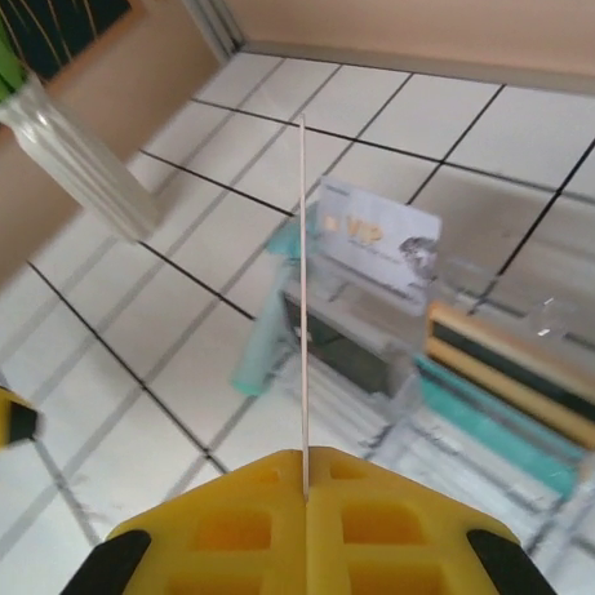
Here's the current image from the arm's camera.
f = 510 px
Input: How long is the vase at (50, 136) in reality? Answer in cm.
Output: 18.0 cm
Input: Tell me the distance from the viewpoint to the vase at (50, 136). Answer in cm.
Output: 44.5 cm
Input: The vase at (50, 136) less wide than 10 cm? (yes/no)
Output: yes
